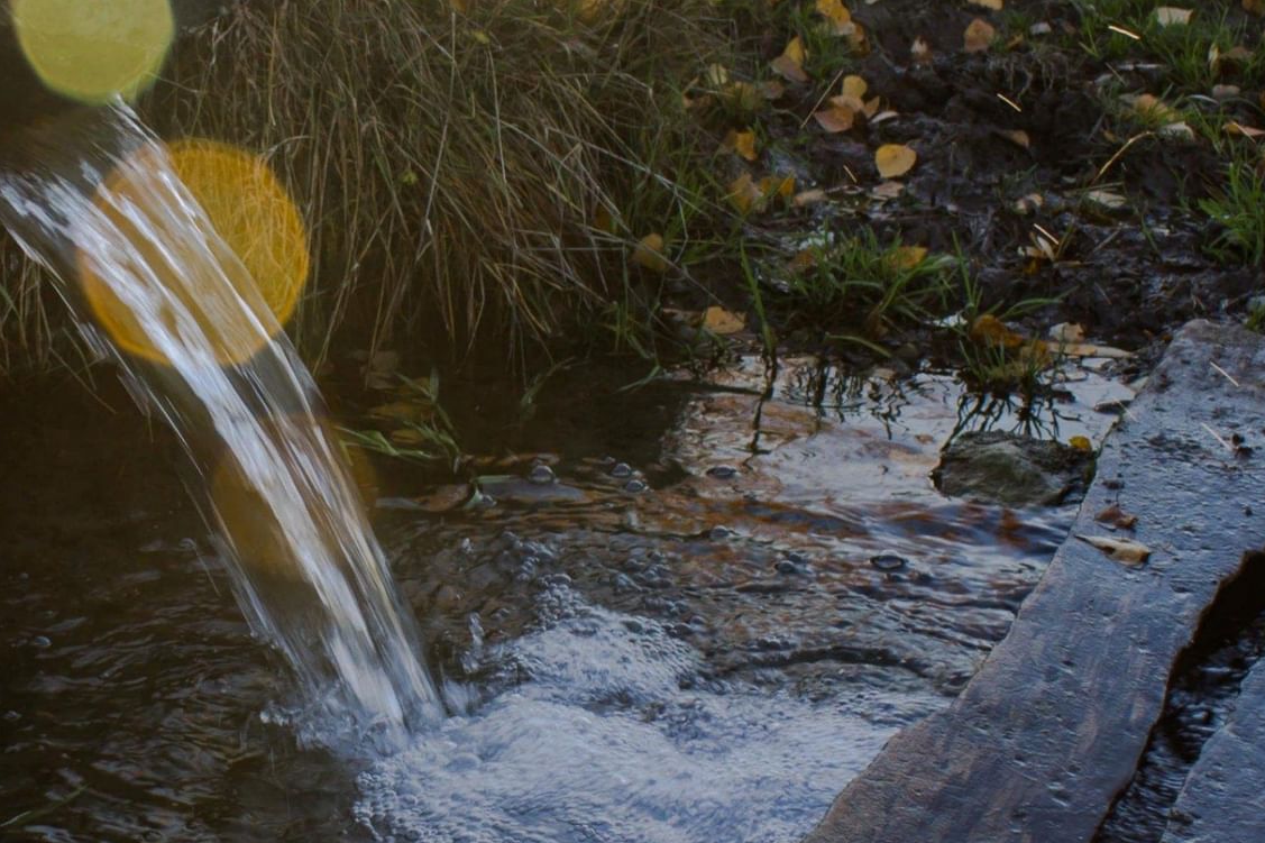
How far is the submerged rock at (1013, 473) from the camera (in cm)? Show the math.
Edge pixels: (941, 454), (1089, 479)
True size ≈ 25.4 cm
Size in pixels = √((1089 - 941)² + (479 - 454)²) = 150 px
Focal length ≈ 1810 px
Distance = focal length · true size / size in pixels = 1810 · 25.4 / 150 = 306.5 cm
